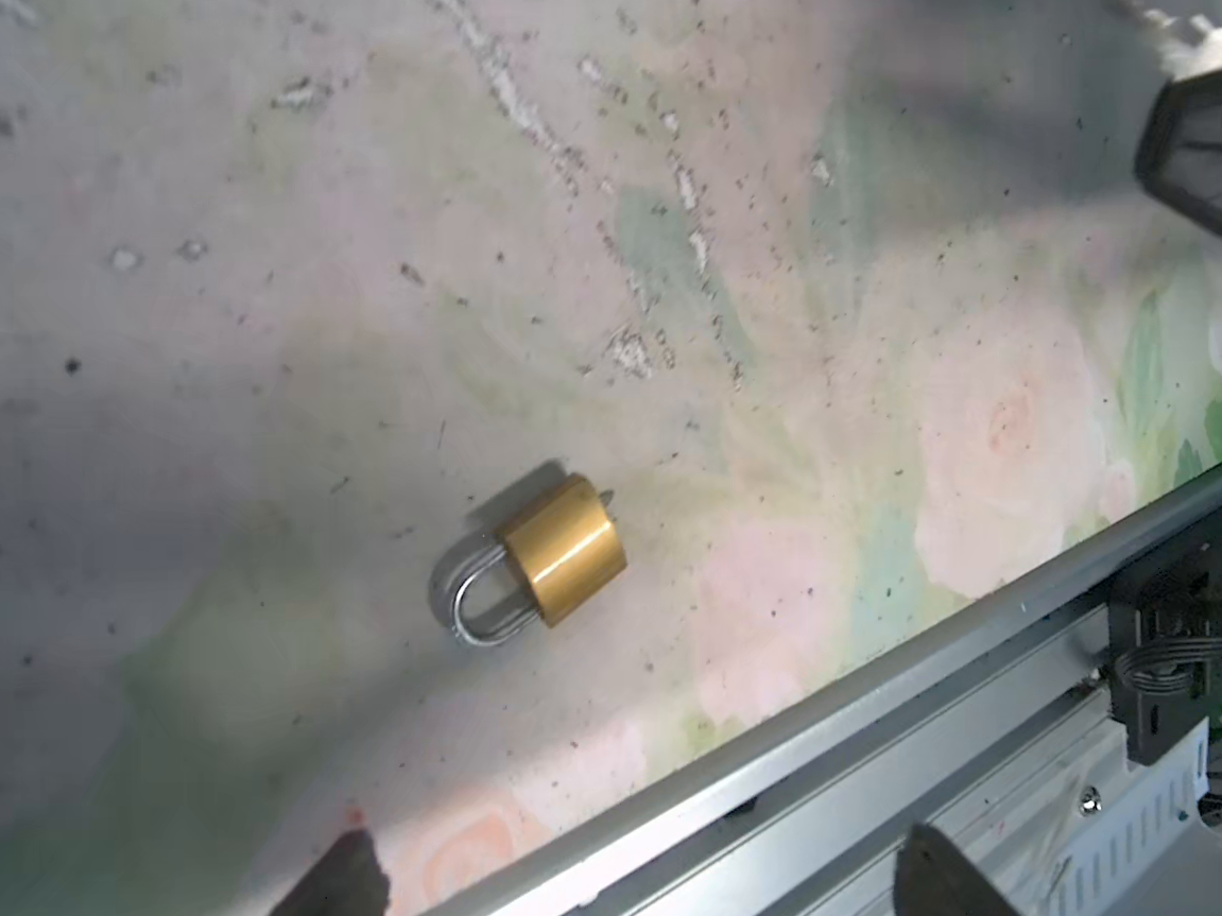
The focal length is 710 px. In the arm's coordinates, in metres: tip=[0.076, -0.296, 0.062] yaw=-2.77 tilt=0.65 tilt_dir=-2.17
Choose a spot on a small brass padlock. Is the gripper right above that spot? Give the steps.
Small brass padlock: pixel (564, 546)
Where the gripper would land: (477, 701)
Error right in the image ≈ 0.013 m
Error up in the image ≈ 0.029 m
Image right, in the arm's axes = (cos(yaw), sin(yaw)) = (cos(-2.77), sin(-2.77)) = (-0.932, -0.363)
Image up, in the arm's axes = (-sin(yaw), cos(yaw)) = (0.363, -0.932)
Move = error right × image right + error up × image up = 0.013 × (-0.932, -0.363) + 0.029 × (0.363, -0.932) = (-0.002, -0.032) m
Target = tip + move = (0.076, -0.296) + (-0.002, -0.032) = (0.074, -0.328) m
Distance to move = √((-0.002)² + (-0.032)²) = 0.032 m
Lined up (within 0.02 m)? 0.032 ≥ 0.02, so no
